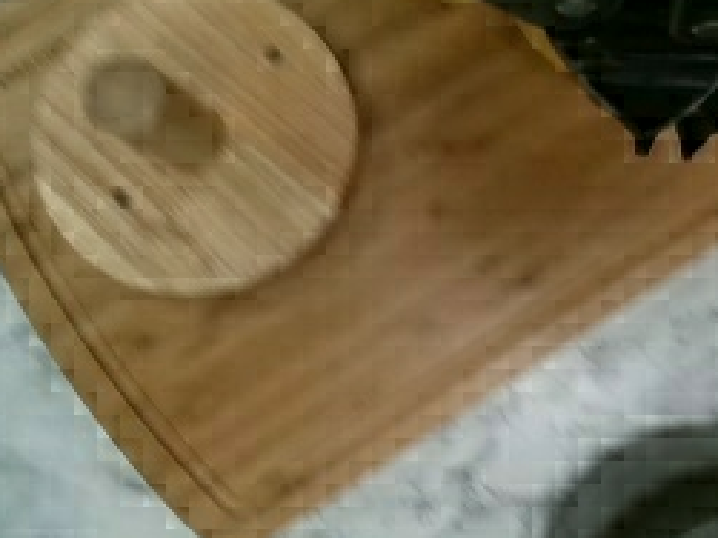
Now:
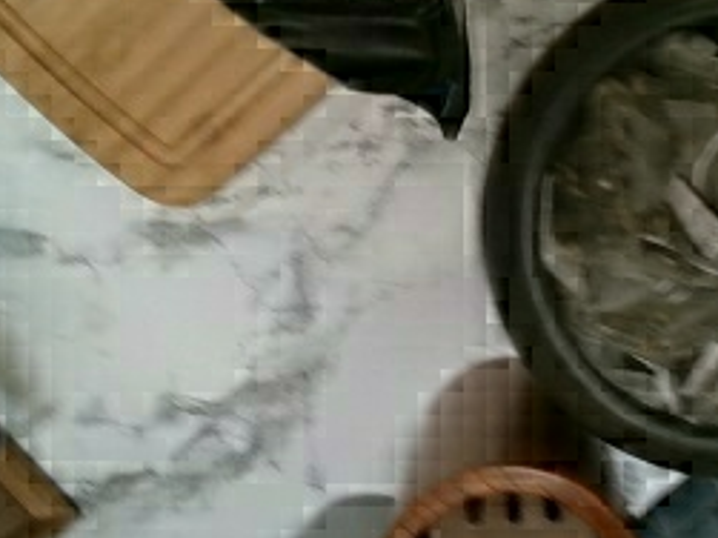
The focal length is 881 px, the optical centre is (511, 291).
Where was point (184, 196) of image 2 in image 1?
out of view
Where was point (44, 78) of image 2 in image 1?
[134, 423]
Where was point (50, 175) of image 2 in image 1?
[115, 501]
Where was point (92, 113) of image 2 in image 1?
[172, 457]
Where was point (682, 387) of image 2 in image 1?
out of view
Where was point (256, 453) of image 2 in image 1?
out of view
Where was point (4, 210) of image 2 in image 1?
[64, 529]
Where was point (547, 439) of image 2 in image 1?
out of view
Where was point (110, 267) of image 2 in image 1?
out of view
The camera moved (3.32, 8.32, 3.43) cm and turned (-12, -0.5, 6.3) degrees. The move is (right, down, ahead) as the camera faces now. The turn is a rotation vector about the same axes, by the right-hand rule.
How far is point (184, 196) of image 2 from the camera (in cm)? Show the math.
Same point in image 1: out of view, so can't triangulate
Depth ≈ 39.0 cm
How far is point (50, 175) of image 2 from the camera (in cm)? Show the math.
Same point in image 1: (115, 501)
Lens distortion: small
Corrected for the turn = (115, 501) rotated by (12, 0.5, -6.3) degrees = (151, 352)
Disparity in y = 352 − 175 = 177 px
Pixels from centre = 352 − 291 = 61 px
Depth = (focal length × move down − pixels from centre × move ahead) / disparity = (881 × 8.32 − 61 × 3.43) / 177 = (7329.92 − 209.23) / 177 = 7120.69 / 177 = 40.2 cm
